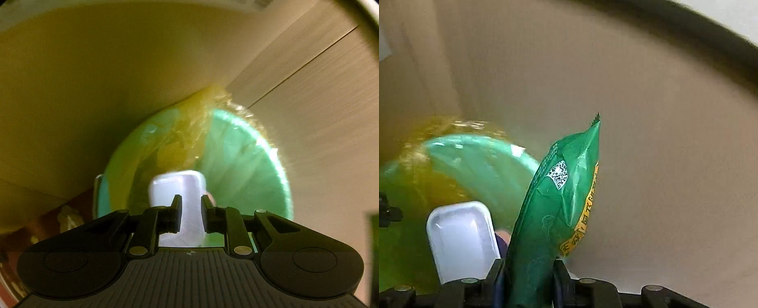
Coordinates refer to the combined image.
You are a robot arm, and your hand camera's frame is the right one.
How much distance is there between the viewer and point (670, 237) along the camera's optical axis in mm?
317

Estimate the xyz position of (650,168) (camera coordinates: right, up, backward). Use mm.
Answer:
(79, -13, -288)

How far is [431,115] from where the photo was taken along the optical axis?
470 mm

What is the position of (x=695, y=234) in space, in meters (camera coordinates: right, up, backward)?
(0.132, -0.077, -0.289)

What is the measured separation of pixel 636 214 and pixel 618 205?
0.025 metres

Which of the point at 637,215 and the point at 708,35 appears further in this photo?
the point at 637,215

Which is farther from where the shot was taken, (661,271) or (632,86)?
(661,271)

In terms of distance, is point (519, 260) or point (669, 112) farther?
point (669, 112)

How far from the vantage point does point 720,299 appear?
0.303m

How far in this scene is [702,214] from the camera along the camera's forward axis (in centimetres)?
26.8

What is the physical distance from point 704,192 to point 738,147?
0.198 ft

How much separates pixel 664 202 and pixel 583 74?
0.147 metres

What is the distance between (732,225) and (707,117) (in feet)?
0.351

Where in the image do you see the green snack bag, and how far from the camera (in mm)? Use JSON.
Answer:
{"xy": [556, 203], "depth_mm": 123}

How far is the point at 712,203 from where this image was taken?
0.252 meters

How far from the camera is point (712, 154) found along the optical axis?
227mm

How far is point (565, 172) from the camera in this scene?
0.126 meters

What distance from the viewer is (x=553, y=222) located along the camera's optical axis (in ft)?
0.398
